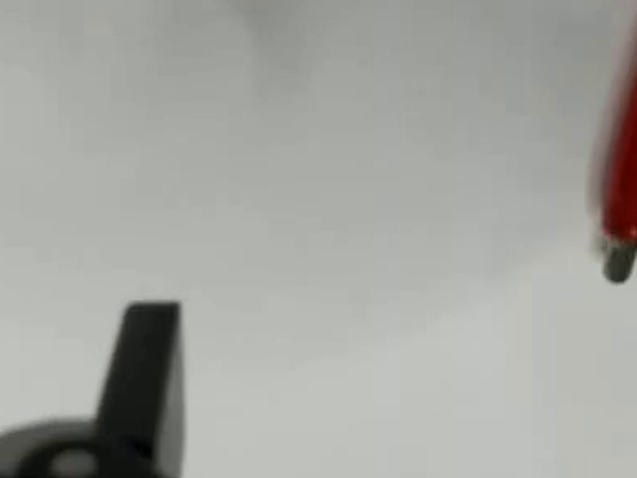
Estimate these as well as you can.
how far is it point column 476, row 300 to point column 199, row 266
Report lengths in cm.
Roughly 5.7 cm
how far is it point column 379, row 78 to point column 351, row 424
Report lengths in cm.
Roughly 8.8 cm
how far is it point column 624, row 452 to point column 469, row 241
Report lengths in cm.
Roughly 6.7 cm
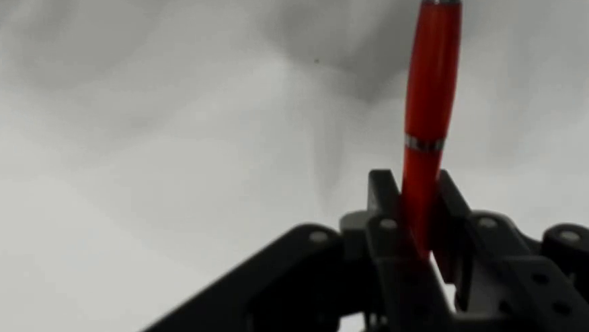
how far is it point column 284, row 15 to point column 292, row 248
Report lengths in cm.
Roughly 11.8 cm
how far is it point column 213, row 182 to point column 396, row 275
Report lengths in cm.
Roughly 15.8 cm
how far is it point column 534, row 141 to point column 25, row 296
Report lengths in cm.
Roughly 28.6 cm
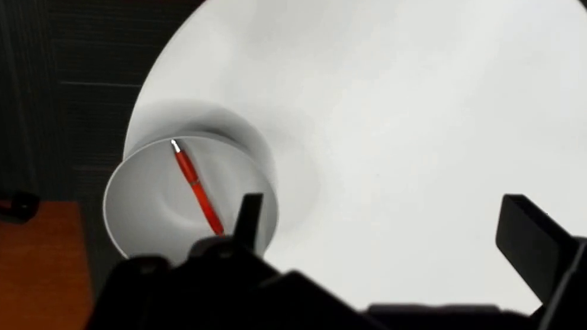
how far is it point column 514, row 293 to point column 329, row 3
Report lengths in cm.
Roughly 47.2 cm
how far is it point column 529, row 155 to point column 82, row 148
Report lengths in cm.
Roughly 108.9 cm
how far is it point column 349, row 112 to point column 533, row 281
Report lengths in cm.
Roughly 34.8 cm
